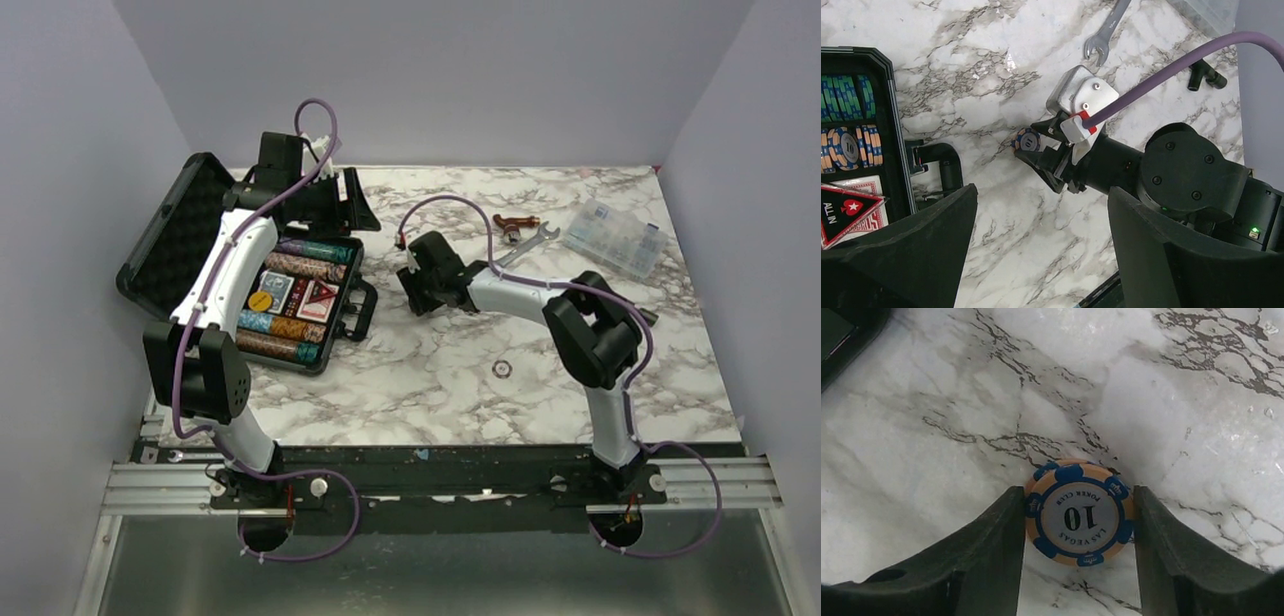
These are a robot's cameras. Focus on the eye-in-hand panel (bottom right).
Operator: What is the distance that the fingertips are from the blue-and-cream poker chip at [1079, 514]? Tell me briefly.
Robot: roughly 7 mm
